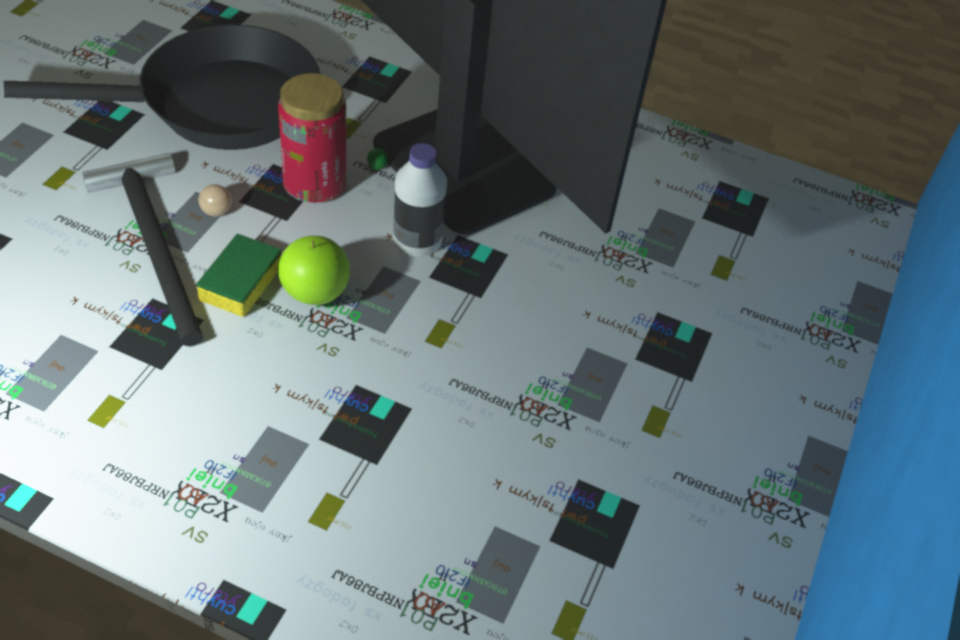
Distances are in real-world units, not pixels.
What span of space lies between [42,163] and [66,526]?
0.544 metres

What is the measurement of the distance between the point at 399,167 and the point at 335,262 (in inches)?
9.66

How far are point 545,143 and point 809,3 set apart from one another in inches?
93.84

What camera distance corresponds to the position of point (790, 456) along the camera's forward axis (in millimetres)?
1257

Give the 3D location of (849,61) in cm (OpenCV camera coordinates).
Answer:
(105.0, -73.5, 322.5)

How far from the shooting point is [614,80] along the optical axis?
3.847 feet

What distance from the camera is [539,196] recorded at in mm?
1480

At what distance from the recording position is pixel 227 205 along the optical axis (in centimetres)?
140.3

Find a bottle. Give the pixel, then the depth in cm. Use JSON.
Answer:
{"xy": [419, 203], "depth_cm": 133.6}

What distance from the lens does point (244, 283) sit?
4.304 feet

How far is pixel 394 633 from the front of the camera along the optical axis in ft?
3.551

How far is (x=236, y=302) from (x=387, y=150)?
0.334 metres

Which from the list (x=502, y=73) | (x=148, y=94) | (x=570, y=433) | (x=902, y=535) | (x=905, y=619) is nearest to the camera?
(x=905, y=619)

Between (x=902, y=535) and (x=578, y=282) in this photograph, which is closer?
(x=902, y=535)

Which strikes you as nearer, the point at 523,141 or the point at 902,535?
the point at 902,535

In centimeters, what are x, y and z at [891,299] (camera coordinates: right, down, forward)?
(51.7, -2.6, 142.5)

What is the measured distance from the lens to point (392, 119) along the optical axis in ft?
5.153

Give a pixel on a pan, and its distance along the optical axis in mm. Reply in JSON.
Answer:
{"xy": [203, 84], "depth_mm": 1578}

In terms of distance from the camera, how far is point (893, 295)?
1.421 m
